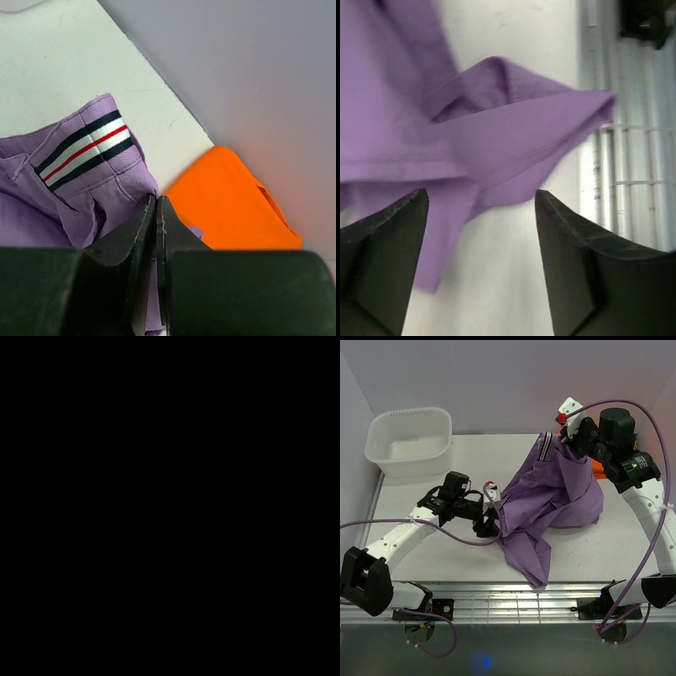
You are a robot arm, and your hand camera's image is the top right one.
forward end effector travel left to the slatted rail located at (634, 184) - 11.2 cm.
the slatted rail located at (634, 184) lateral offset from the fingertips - Right 17.4 cm.
